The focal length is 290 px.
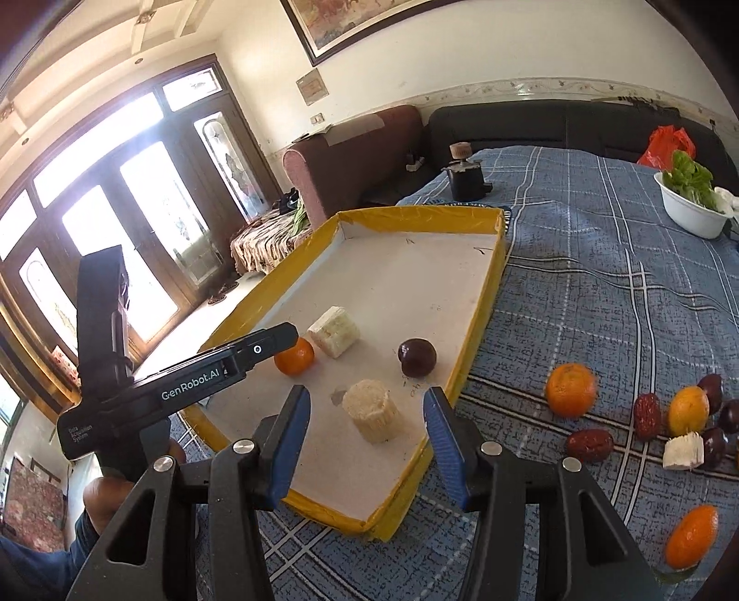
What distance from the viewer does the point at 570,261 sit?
8.72 inches

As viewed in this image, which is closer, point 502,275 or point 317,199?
point 502,275

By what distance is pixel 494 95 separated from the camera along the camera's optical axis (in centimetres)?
112.6

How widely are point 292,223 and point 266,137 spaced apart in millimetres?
1580

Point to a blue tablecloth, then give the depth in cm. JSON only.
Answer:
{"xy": [601, 278], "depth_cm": 19.5}

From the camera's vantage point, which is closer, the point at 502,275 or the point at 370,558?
the point at 370,558

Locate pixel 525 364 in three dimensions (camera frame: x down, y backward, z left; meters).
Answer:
(0.032, -0.177, -0.114)

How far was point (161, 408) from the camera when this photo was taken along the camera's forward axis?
105 mm

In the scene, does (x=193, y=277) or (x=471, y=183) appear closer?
(x=471, y=183)

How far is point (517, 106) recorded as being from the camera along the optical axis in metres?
0.983

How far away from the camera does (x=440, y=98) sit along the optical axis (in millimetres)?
1351

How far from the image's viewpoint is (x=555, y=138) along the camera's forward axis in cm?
92.9

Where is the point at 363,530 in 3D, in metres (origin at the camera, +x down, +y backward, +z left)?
(0.092, -0.099, 0.001)

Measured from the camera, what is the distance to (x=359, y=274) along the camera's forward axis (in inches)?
12.66

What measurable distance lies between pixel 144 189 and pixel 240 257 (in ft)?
4.339

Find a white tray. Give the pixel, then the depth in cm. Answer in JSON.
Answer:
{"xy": [393, 278], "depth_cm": 29.9}

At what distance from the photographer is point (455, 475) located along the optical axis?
0.232ft

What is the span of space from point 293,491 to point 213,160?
10.746 feet

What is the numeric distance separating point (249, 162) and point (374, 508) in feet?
11.287
